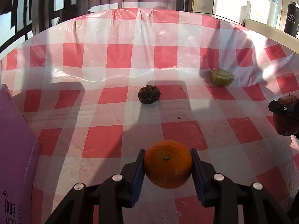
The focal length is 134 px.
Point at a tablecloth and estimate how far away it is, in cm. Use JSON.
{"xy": [104, 133], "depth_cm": 17.7}
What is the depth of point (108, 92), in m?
0.251
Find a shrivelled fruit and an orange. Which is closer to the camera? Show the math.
Shrivelled fruit: pixel (149, 94), depth ~ 22.3 cm
Orange: pixel (168, 164), depth ~ 9.0 cm
Comparison: 9.0 < 22.3
Closer to the camera: orange
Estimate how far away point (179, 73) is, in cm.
31.1
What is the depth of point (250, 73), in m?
0.308
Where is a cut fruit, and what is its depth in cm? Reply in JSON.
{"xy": [222, 77], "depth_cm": 27.4}
